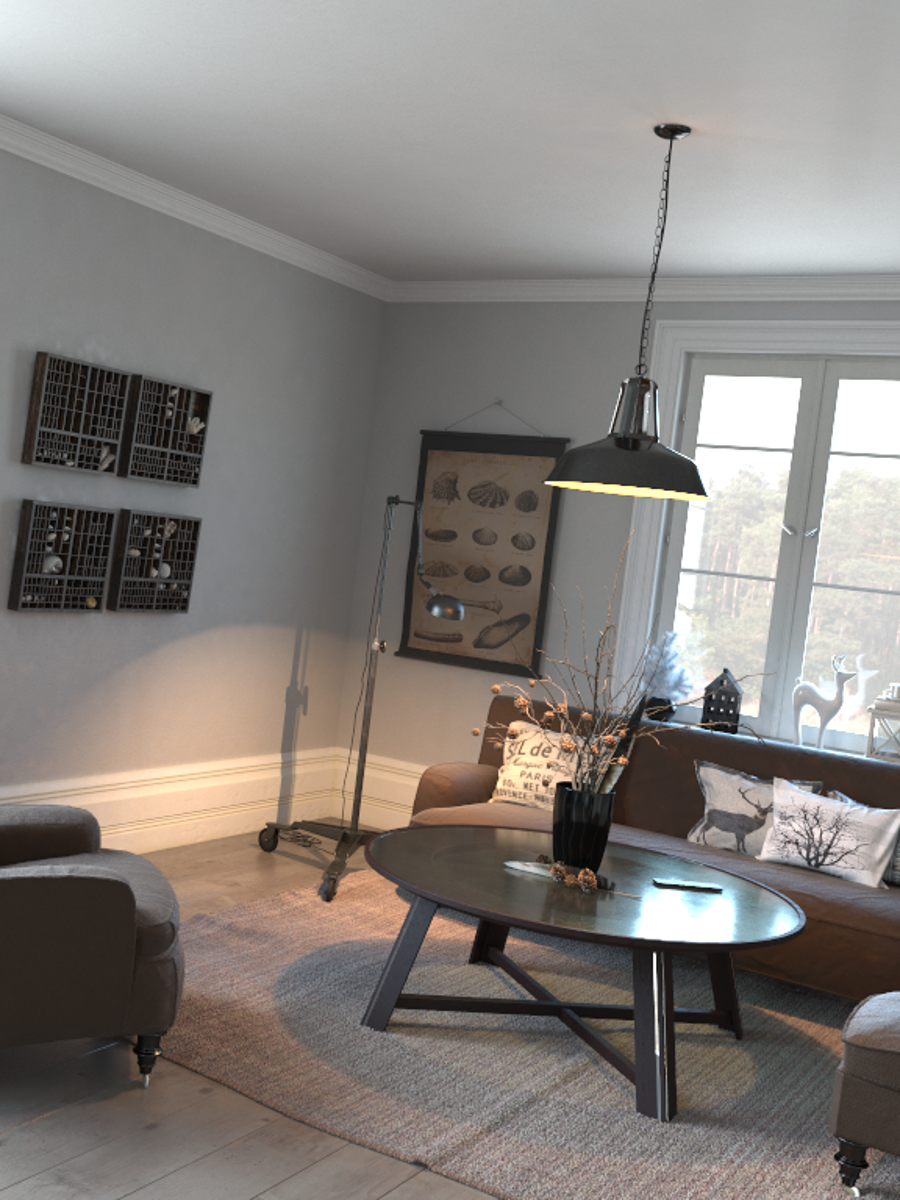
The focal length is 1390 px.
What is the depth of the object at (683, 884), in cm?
424.1
